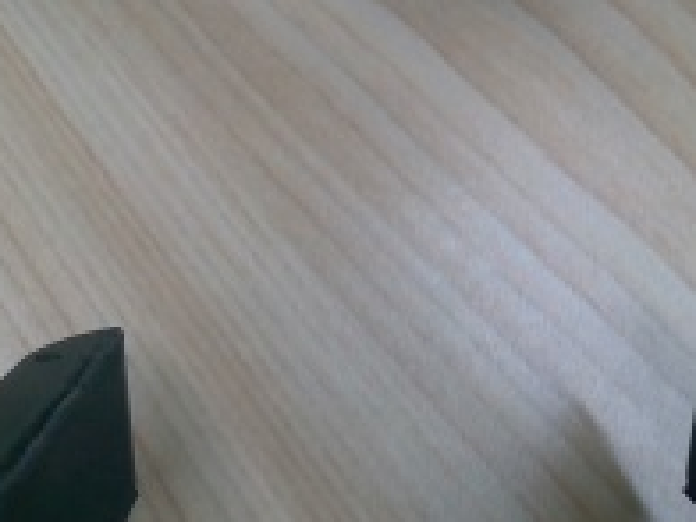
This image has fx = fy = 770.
1. pixel (239, 516) further than 4 centimetres from cam
Yes or no?
yes
2. pixel (147, 378) further than 5.6 centimetres from cam
Yes or no?
yes
3. pixel (111, 136) further than 8.4 centimetres from cam
Yes or no?
yes
4. pixel (609, 484) further than 20 centimetres from cam
Yes or no?
no
5. pixel (236, 278) further than 5 centimetres from cam
Yes or no?
yes
6. pixel (346, 477) further than 6 centimetres from cam
Yes or no?
yes
7. distance camera pixel (594, 133)
Report lengths in centimeters.
~13.2 centimetres
